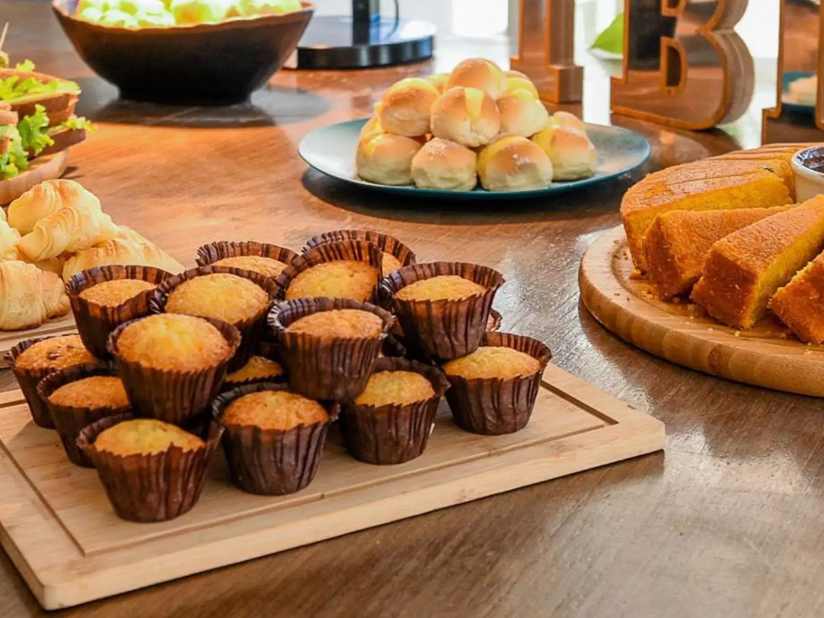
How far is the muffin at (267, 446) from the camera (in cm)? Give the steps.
Edge pixels: (214, 416), (334, 416)
True span ≈ 6.2 cm
Span in pixels = 334 - 214 = 120 px
Focal length ≈ 1500 px
Depth = focal length × true span / span in pixels = 1500 × 6.2 / 120 = 77.5 cm
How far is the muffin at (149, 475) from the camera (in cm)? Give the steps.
Edge pixels: (78, 438), (220, 438)
True span ≈ 7.1 cm
Span in pixels = 220 - 78 = 142 px
Depth = focal length × true span / span in pixels = 1500 × 7.1 / 142 = 75.0 cm
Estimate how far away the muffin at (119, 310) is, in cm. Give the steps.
Edge pixels: (70, 278), (170, 277)
True span ≈ 5.9 cm
Span in pixels = √((170 - 70)² + (278 - 277)²) = 100 px
Depth = focal length × true span / span in pixels = 1500 × 5.9 / 100 = 88.5 cm
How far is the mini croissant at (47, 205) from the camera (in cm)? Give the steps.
Edge pixels: (7, 222), (96, 196)
True span ≈ 6.8 cm
Span in pixels = √((96 - 7)² + (222 - 196)²) = 93 px
Depth = focal length × true span / span in pixels = 1500 × 6.8 / 93 = 109.7 cm
